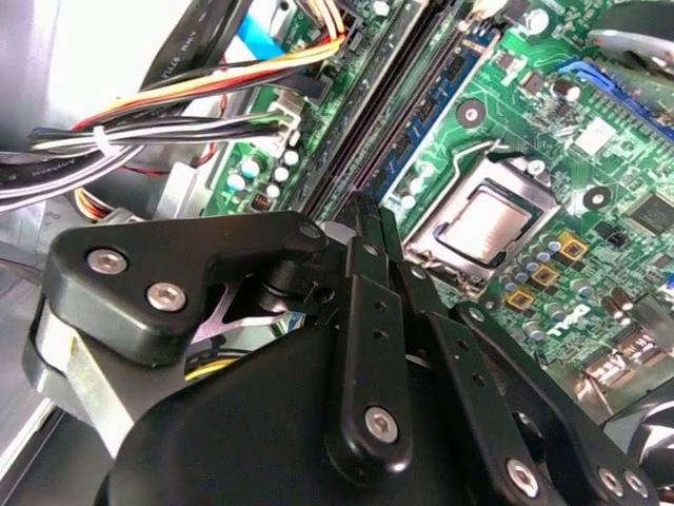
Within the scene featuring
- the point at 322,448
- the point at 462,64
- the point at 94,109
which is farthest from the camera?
the point at 94,109

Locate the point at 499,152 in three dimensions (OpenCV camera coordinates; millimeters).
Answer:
(71, -42, 180)

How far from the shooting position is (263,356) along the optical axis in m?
0.077

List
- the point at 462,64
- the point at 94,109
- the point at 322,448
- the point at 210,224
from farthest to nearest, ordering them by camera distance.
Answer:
the point at 94,109, the point at 462,64, the point at 210,224, the point at 322,448

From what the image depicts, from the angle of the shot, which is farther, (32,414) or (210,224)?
(32,414)

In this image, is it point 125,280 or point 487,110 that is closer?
point 125,280

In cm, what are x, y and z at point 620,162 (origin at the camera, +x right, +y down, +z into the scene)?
(12.6, -3.8, 18.2)

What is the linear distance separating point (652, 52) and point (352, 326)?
0.357 ft

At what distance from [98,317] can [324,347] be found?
4.2cm

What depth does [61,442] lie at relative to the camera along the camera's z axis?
20.7 cm

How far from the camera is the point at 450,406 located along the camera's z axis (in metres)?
0.082

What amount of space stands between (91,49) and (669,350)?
0.301 metres

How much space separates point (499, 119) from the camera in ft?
0.570

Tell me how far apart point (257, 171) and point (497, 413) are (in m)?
0.138

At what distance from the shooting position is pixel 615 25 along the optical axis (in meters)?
0.121

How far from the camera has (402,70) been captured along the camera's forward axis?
162 millimetres

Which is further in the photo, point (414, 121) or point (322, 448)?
point (414, 121)

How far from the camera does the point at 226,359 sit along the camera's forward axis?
208mm

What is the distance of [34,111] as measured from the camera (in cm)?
19.4

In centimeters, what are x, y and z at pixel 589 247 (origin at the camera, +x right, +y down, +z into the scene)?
(12.6, -0.1, 20.6)

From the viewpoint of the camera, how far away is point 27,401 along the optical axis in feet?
0.545

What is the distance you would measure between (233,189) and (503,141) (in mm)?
120
